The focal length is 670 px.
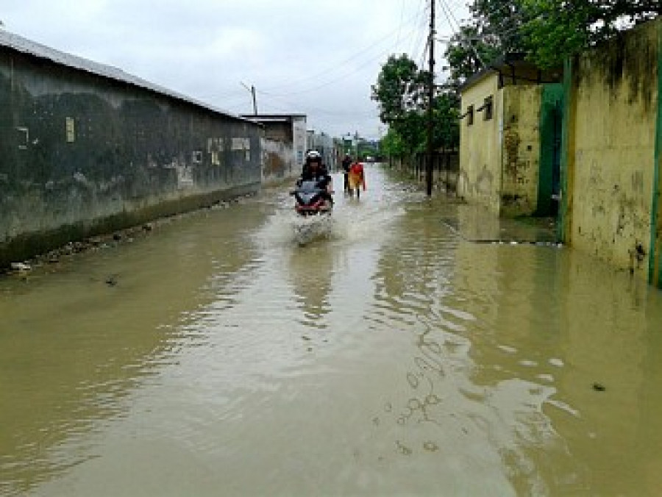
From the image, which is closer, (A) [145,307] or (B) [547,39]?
(A) [145,307]

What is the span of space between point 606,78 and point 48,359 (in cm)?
805

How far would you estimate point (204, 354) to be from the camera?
5.49 m

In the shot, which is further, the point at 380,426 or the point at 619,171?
the point at 619,171

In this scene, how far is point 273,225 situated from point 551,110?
6701 millimetres

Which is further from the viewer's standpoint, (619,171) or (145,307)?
(619,171)

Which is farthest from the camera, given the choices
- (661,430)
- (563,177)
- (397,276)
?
(563,177)

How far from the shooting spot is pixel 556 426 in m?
3.98

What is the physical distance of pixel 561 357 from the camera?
5281 millimetres

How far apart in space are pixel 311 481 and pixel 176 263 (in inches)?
284

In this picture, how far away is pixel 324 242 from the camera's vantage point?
39.9ft

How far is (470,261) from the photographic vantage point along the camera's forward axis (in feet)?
32.6

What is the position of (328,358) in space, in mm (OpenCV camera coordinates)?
(-20, 867, 5312)

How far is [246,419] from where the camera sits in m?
4.13

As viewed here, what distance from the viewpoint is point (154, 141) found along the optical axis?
15.9 meters

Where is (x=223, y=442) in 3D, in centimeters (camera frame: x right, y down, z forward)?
(-60, 110, 381)

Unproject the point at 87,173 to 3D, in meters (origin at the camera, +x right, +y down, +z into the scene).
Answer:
(-4.36, -1.35, 12.09)

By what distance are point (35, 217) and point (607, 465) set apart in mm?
8963

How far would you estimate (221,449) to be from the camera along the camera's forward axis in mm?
3717

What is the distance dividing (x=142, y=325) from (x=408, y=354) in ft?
8.68

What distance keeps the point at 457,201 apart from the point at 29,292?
53.6ft

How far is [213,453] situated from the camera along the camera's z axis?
366 centimetres

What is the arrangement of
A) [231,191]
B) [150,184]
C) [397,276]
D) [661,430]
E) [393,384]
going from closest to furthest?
[661,430]
[393,384]
[397,276]
[150,184]
[231,191]
